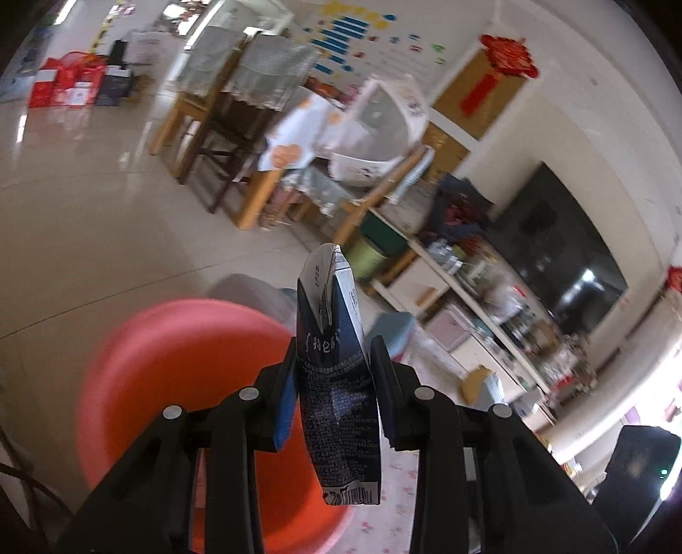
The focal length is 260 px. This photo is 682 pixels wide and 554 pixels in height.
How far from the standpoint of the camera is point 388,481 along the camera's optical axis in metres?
0.226

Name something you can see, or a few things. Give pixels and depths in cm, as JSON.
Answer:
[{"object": "red bin", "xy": [170, 383], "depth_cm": 19.0}, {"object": "flattened dark carton", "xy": [336, 383], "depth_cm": 10.5}]

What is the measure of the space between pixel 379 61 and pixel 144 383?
2271mm

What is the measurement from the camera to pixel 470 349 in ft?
4.602

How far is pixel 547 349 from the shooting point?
134.2cm

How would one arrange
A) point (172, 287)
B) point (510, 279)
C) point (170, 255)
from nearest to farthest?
point (172, 287) < point (170, 255) < point (510, 279)

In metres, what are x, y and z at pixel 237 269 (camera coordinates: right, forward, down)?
(-0.433, 1.083, -0.040)

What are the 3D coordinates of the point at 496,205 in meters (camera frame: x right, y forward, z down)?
(1.042, 1.436, -0.478)

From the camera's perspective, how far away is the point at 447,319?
1.408 metres

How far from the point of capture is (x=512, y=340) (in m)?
1.361

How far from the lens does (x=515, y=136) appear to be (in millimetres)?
1258

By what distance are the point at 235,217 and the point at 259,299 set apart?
111.5 centimetres

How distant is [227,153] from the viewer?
4.373ft

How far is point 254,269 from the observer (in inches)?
45.40

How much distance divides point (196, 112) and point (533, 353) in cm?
262.9

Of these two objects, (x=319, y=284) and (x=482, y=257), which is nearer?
(x=319, y=284)

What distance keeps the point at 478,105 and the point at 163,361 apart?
2019 millimetres

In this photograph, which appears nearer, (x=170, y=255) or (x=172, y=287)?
(x=172, y=287)
